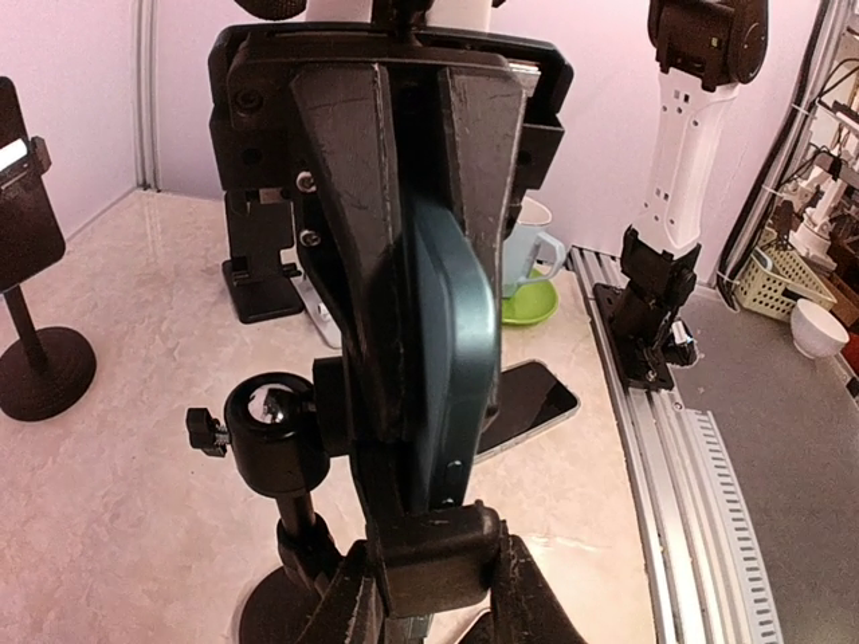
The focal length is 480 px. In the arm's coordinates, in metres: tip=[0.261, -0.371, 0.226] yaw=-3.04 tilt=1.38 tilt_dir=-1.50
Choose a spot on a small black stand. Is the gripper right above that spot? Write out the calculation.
Small black stand: at (48, 368)
Going straight down, the gripper lands at: (436, 557)
Error right in the picture ≈ -0.322 m
Error up in the picture ≈ 0.201 m
Picture right, in the arm's axes = (cos(yaw), sin(yaw)) = (cos(-3.04), sin(-3.04)) = (-0.995, -0.101)
Picture up, in the arm's axes = (-sin(yaw), cos(yaw)) = (0.101, -0.995)
Move = error right * picture right + error up * picture up = -0.322 * (-0.995, -0.101) + 0.201 * (0.101, -0.995) = (0.341, -0.167) m
Target = tip + move = (0.261, -0.371) + (0.341, -0.167) = (0.602, -0.538) m
Length of the move = sqrt(0.341^2 + (-0.167)^2) = 0.380 m
Lined up (within 0.02 m)? 0.380 >= 0.02, so no
